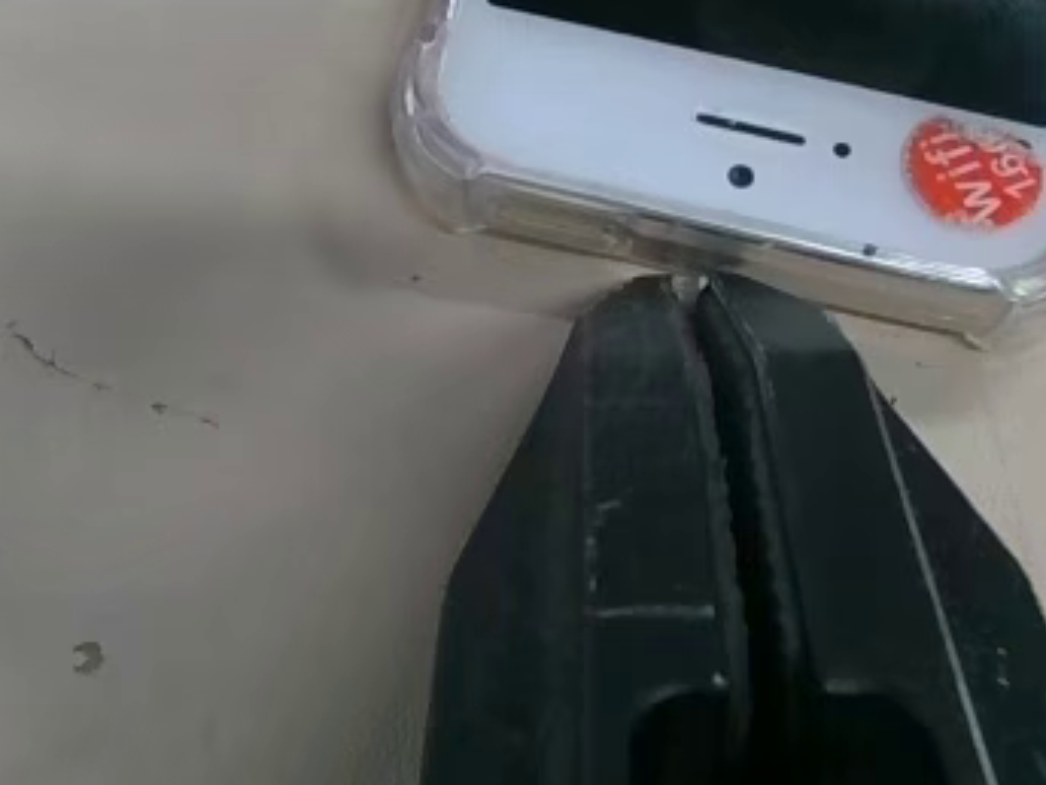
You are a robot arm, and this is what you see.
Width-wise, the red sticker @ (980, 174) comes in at 0.5 inches.
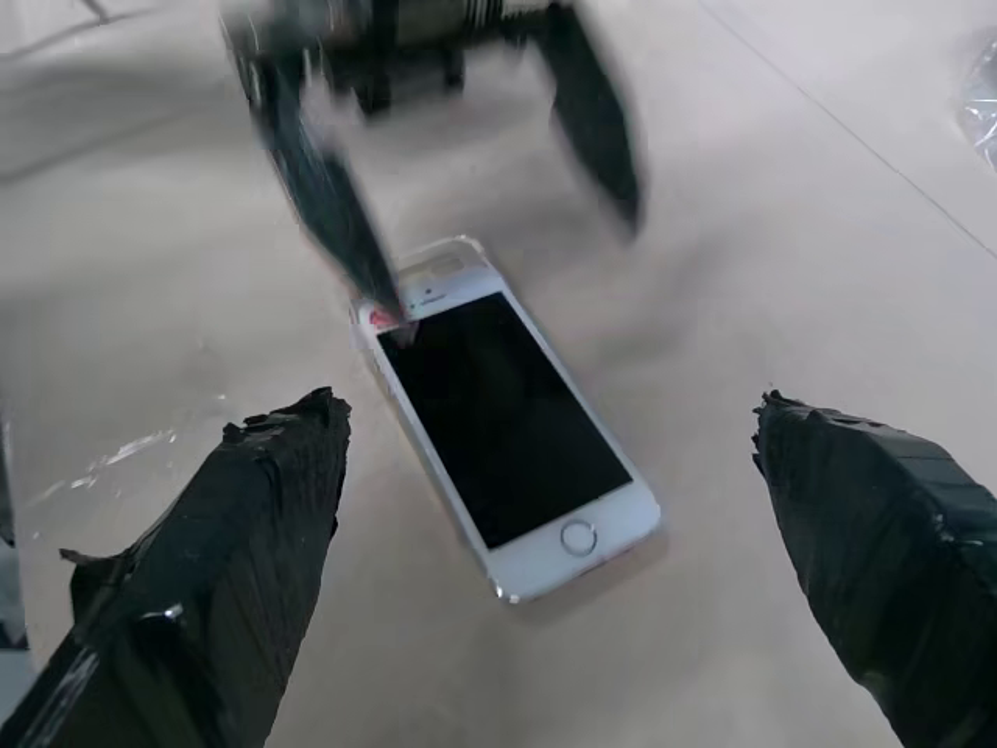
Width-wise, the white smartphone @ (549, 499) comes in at 2.3 inches.
